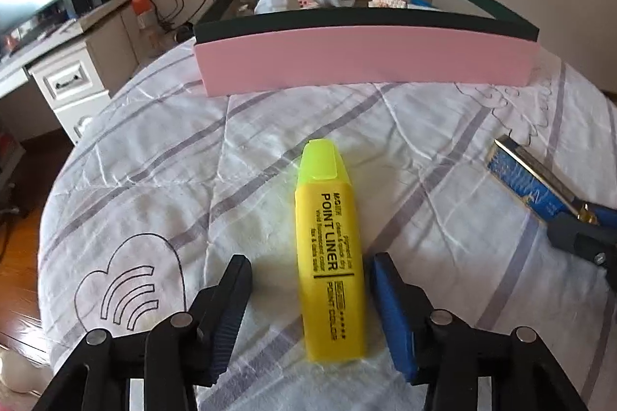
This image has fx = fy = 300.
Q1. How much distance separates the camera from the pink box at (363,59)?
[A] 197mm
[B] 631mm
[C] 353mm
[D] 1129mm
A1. [A] 197mm

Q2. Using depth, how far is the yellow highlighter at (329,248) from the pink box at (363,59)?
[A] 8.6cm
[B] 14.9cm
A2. [B] 14.9cm

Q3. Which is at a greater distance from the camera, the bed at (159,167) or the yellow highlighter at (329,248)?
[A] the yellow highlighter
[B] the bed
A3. [B] the bed

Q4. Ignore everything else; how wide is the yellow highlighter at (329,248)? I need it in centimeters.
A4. 2.3cm

